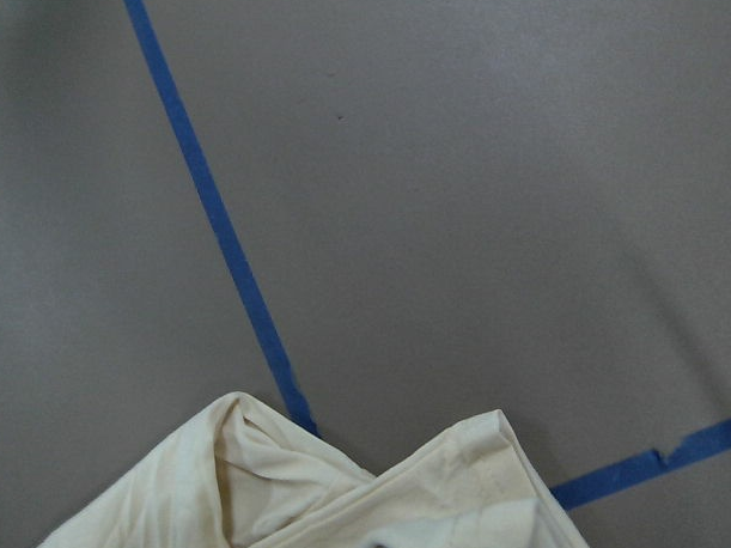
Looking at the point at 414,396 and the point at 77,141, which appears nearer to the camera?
the point at 414,396

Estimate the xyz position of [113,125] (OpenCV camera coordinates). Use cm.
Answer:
(-13.2, -7.8, 29.0)

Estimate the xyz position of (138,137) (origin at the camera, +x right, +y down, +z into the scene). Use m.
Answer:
(-0.117, -0.071, 0.285)

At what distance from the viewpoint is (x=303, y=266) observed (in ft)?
0.838

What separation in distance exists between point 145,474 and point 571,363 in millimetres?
195

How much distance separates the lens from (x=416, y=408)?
0.766ft

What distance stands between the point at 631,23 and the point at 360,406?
197mm

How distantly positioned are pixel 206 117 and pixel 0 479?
21.6 centimetres

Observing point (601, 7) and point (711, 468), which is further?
point (601, 7)

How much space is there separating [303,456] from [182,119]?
0.175 meters

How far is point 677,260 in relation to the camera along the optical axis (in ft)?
0.698

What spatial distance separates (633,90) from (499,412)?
0.465 feet

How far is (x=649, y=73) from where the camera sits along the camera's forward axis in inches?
8.76

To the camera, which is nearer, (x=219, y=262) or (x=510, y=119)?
(x=510, y=119)

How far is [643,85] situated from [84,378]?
11.48 inches

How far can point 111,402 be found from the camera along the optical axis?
0.275 meters

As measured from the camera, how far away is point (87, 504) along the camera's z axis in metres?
0.274

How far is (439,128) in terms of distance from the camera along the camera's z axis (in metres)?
0.244

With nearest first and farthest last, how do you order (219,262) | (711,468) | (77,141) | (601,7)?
(711,468) → (601,7) → (219,262) → (77,141)

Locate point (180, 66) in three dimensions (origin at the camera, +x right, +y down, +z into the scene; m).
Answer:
(-0.095, -0.106, 0.282)

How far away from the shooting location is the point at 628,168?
22.1 cm

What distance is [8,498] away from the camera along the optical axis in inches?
11.29

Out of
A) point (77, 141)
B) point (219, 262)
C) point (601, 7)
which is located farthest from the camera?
point (77, 141)
